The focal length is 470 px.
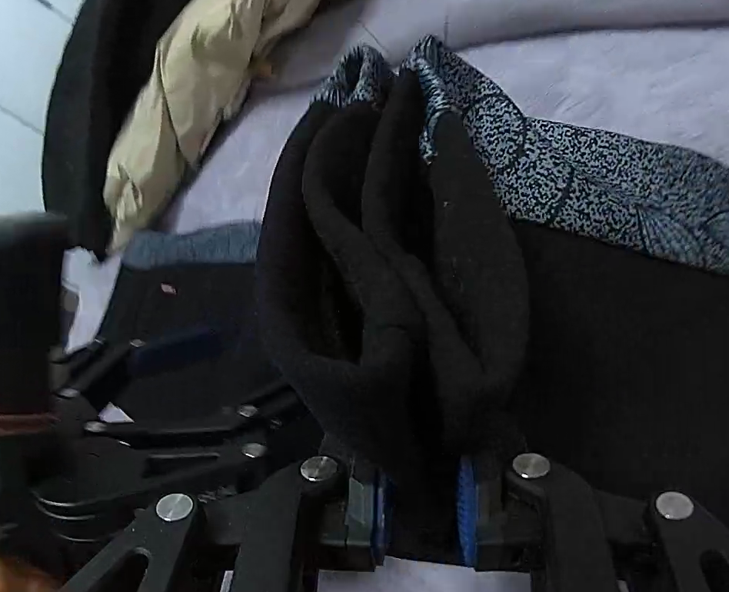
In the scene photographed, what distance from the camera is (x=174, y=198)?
532 mm

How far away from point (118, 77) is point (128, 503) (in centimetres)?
49.9

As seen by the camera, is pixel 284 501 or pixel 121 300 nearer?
pixel 284 501

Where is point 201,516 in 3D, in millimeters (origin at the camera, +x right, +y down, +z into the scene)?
(-29, 38, 73)

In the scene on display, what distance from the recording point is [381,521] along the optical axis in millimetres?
77

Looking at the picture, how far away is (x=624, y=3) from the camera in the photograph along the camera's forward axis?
23.2 centimetres

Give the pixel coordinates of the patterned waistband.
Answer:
[624, 187]

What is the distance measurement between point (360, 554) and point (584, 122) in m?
0.261

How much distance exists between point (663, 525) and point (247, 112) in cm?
53.2

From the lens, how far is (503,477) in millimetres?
81

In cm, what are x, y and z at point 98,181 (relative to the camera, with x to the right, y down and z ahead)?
(-32.0, -12.7, 48.9)

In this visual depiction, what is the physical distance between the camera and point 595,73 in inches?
9.85

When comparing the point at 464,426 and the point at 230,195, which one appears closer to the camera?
the point at 464,426

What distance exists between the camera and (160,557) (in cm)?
6.1

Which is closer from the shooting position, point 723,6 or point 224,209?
point 723,6

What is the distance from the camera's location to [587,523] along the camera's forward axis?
0.206 feet

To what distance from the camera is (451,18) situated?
321 millimetres

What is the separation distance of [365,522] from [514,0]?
34.7cm

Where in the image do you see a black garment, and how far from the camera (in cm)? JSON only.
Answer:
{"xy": [117, 56], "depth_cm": 43.3}

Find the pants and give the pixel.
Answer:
(401, 271)
